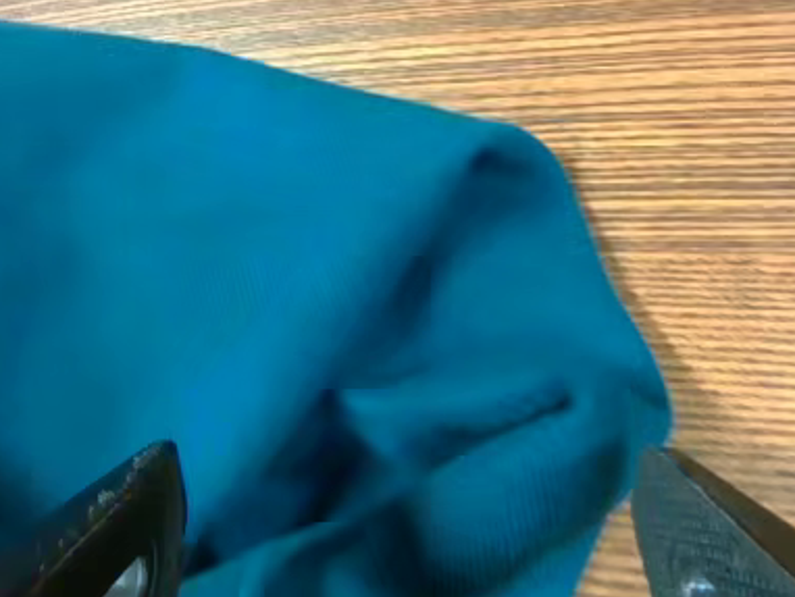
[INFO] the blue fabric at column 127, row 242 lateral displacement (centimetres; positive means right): -7.1
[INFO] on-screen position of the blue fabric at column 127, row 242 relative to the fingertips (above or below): above
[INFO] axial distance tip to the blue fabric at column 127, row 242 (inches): 2.9
